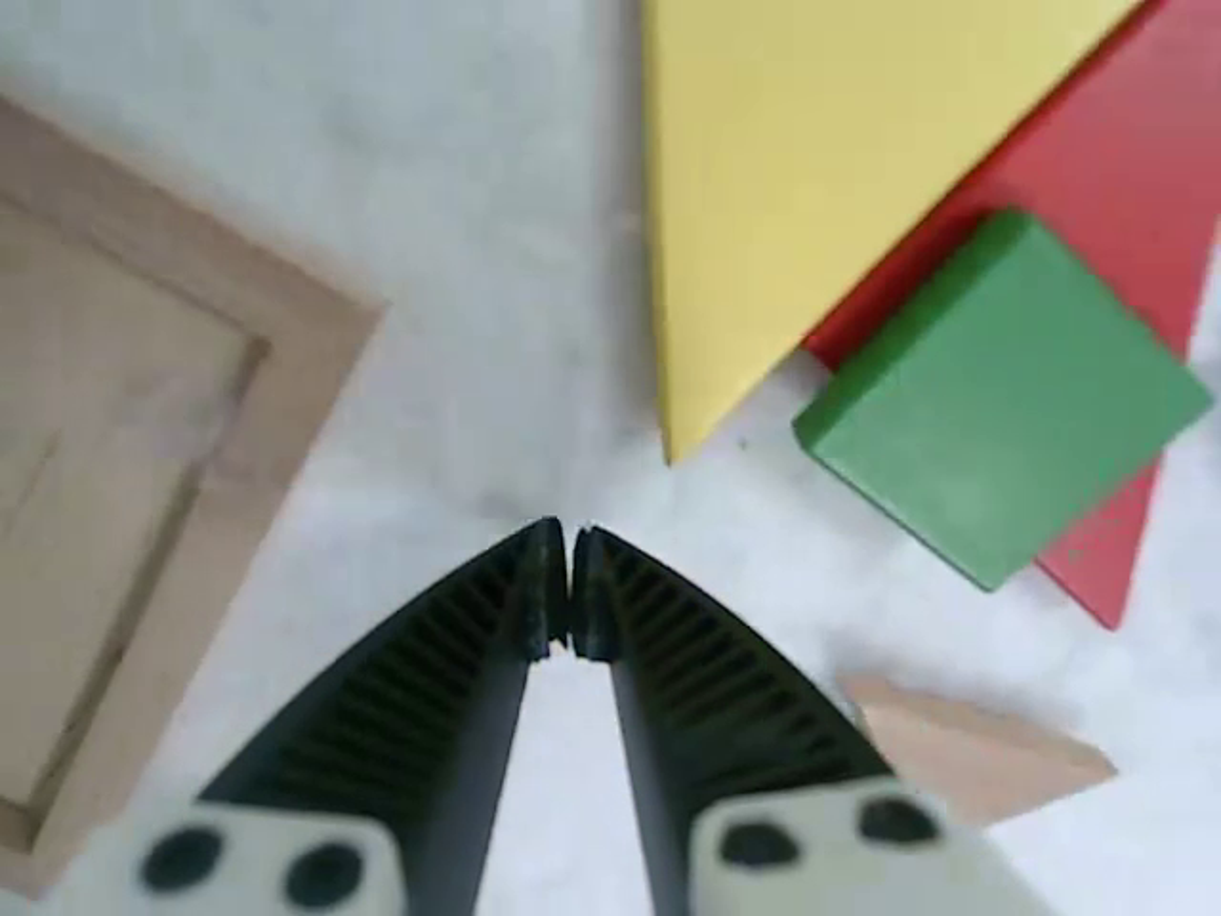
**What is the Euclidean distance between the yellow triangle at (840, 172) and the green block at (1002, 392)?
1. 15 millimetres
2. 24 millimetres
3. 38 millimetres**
3

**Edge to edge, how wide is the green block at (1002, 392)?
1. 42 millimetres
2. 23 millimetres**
1

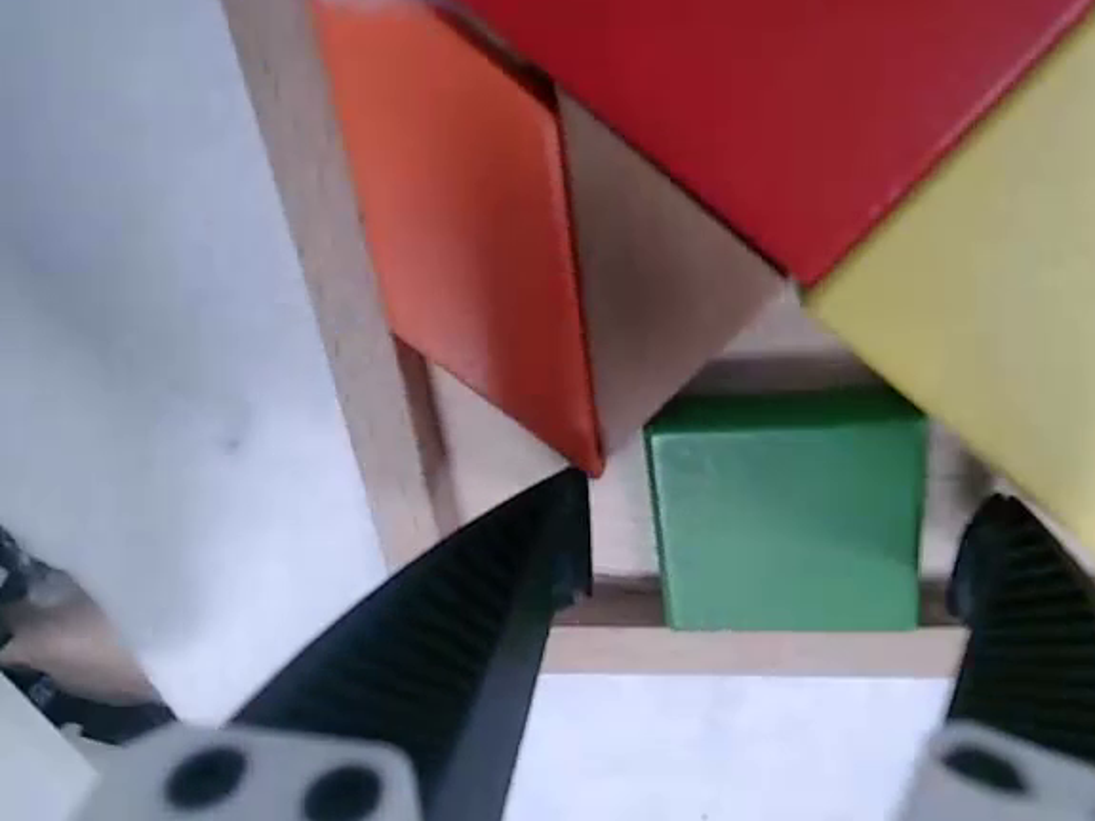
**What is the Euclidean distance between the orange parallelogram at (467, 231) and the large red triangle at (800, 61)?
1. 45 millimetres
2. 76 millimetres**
1

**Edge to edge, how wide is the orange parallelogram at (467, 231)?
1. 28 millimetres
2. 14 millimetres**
1

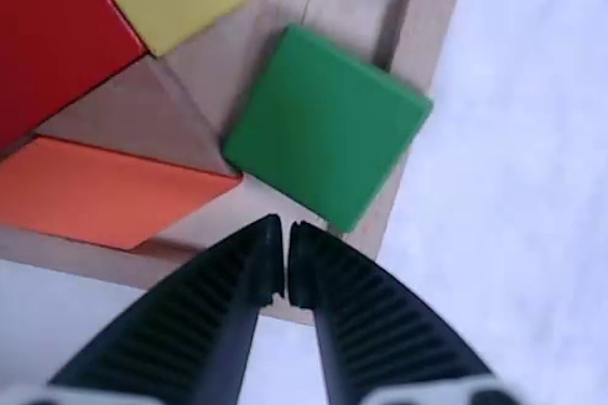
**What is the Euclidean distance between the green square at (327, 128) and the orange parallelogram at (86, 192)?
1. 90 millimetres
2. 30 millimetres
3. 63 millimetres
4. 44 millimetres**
3

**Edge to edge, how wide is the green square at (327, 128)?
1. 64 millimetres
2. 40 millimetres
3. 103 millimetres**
2

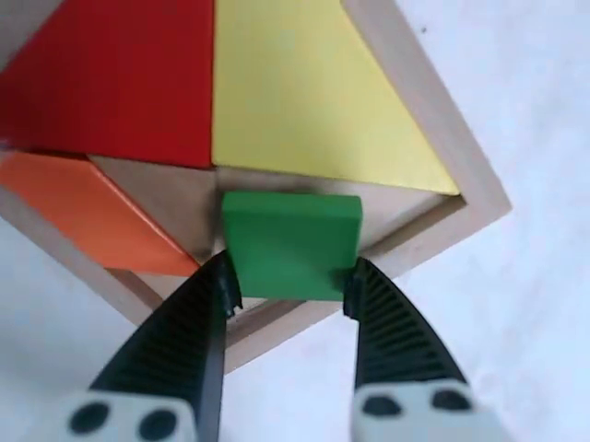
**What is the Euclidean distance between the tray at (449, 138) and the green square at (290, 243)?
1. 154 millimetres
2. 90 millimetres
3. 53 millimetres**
3

